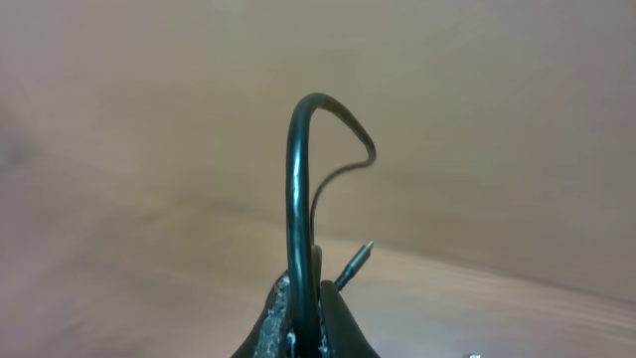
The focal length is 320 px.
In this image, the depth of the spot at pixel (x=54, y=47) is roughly 50.5 cm.
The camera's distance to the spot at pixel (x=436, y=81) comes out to 32.7 cm.
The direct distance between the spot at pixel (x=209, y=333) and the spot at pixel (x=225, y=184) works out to 24.5 cm.
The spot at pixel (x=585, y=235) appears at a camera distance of 37.9 cm.
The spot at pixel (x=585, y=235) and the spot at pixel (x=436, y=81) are 26.4 cm apart.
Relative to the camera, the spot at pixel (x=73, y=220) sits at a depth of 65.0 cm.
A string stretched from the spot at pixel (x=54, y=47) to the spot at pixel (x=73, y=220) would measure 33.6 cm.
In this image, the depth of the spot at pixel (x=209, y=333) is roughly 44.8 cm.
